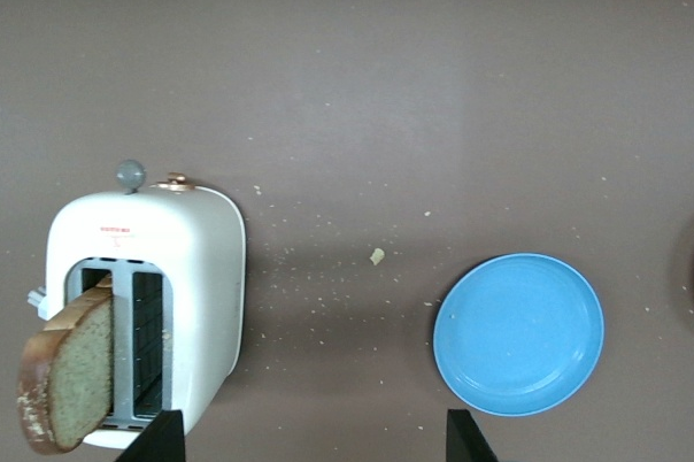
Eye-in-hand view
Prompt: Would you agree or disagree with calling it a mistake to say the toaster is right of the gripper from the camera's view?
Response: Agree.

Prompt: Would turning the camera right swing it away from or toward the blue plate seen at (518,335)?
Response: Toward.

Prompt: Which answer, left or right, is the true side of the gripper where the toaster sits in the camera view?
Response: Left.

